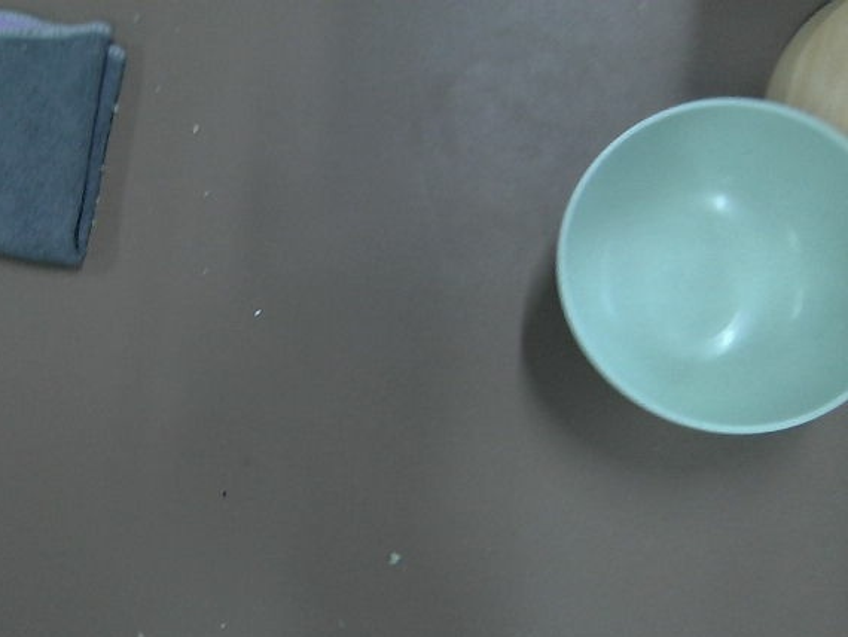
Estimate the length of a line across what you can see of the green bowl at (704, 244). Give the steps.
Actual size ≈ 13.0 cm
Opposite edges: (702, 101), (702, 429)
Size in the image = 429 - 101 = 328 px
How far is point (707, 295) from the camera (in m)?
0.315
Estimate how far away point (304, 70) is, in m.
0.349
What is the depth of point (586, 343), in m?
0.270
